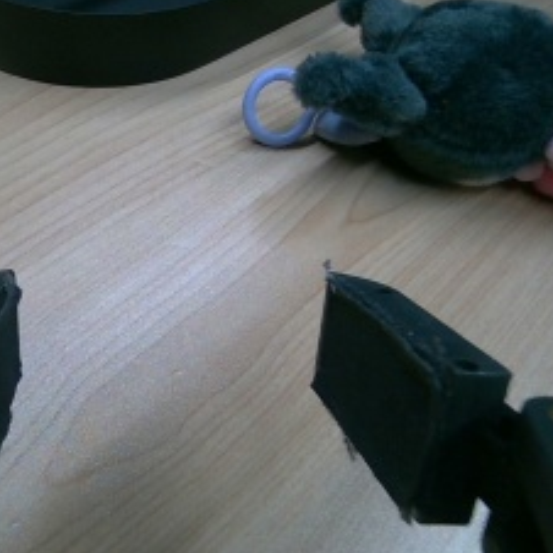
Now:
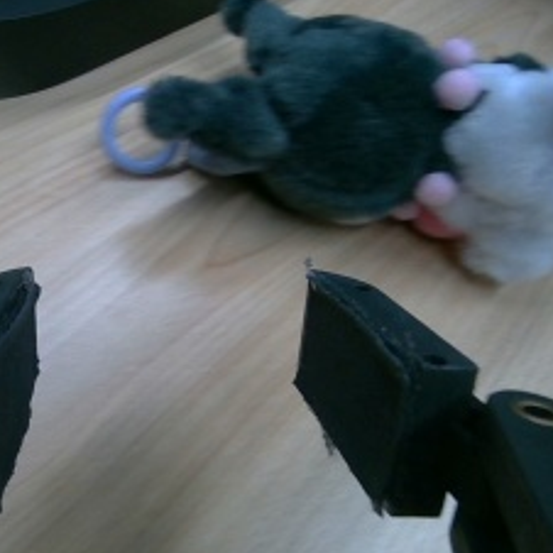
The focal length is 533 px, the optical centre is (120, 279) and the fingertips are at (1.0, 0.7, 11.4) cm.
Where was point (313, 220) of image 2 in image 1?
[438, 183]
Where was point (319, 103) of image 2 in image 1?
[457, 72]
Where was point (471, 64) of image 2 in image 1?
out of view
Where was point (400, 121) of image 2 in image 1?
[535, 84]
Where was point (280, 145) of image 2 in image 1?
[421, 110]
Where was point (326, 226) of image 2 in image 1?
[451, 188]
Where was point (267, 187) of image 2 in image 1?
[397, 153]
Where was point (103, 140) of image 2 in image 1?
[245, 115]
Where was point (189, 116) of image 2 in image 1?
[342, 85]
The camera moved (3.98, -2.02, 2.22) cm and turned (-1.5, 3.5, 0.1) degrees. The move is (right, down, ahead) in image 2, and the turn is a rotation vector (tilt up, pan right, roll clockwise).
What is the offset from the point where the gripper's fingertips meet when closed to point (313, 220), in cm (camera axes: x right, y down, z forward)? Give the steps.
Same point in image 1: (438, 183)
Lens distortion: small
Without the rotation = (438, 183) rotated by (1.5, -3.5, -0.1) degrees = (397, 171)
Shift in x = 397 - 313 = 84 px
Pixels from centre = 397 - 120 = 277 px
Depth = (focal length * move right - pixels from centre * move ahead) / shift = (533 * 3.98 - 277 * 2.22) / 84 = (2121.34 - 614.94) / 84 = 1506.4 / 84 = 17.9 cm
Right of the camera = (x - centre x) * depth / focal length = (313 - 120) * 17.9 / 533 = 6.5 cm
Down from the camera = (y - centre y) * depth / focal length = (220 - 279) * 17.9 / 533 = -2.0 cm
Offset = (right, down, depth) - fingertips = (6.5, -2.0, 17.9) - (1.0, 0.7, 11.4) = (5.5, -2.7, 6.5) cm
Between the fingers? no
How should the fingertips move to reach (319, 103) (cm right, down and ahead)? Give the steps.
Same point in image 1: (457, 72)
Lens distortion: small
Without the rotation = (457, 72) rotated by (1.5, -3.5, -0.1) degrees = (416, 63)
Shift in x = 416 - 319 = 97 px
Pixels from centre = 416 - 120 = 296 px
Depth = (focal length * move right - pixels from centre * move ahead) / shift = (533 * 3.98 - 296 * 2.22) / 97 = (2121.34 - 657.12) / 97 = 1464.22 / 97 = 15.1 cm
Right of the camera = (x - centre x) * depth / focal length = (319 - 120) * 15.1 / 533 = 5.6 cm
Down from the camera = (y - centre y) * depth / focal length = (103 - 279) * 15.1 / 533 = -5.0 cm
Offset = (right, down, depth) - fingertips = (5.6, -5.0, 15.1) - (1.0, 0.7, 11.4) = (4.6, -5.7, 3.7) cm
Between the fingers? no
